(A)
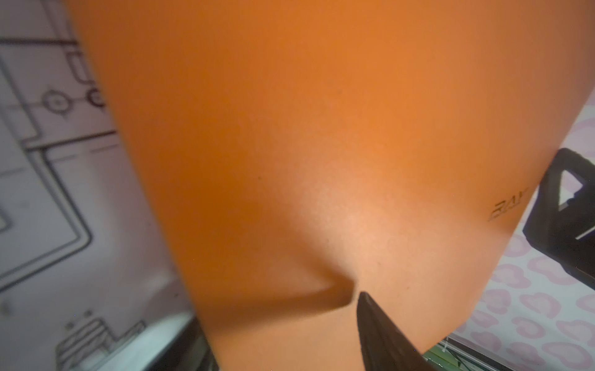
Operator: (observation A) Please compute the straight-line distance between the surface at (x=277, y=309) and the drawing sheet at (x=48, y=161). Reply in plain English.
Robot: The distance is about 2.9 in.
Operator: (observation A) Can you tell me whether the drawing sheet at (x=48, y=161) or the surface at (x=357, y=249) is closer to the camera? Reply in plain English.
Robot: The drawing sheet at (x=48, y=161), by the look of it.
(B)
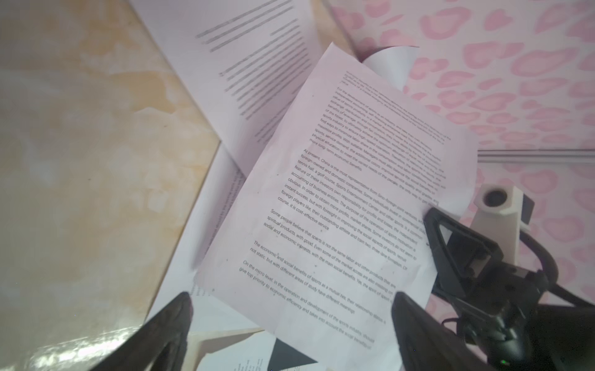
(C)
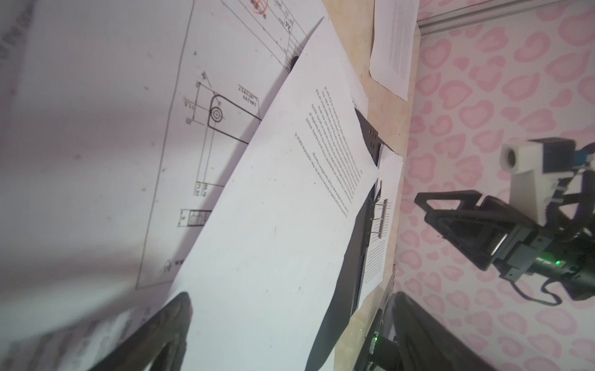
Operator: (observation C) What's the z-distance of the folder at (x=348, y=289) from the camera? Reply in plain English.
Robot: Its depth is about 12.9 in.
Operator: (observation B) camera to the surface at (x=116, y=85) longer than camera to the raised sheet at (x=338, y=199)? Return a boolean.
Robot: False
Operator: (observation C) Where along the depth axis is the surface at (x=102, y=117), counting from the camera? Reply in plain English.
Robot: Around 3.0 in.
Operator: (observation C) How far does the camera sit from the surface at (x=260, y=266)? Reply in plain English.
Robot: I'd say 6.1 in.
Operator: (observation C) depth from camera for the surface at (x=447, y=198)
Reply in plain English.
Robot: That's 11.3 in.
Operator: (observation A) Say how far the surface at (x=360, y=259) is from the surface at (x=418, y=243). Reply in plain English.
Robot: About 1.4 in.
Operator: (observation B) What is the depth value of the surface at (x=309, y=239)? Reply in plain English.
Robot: About 7.8 in.
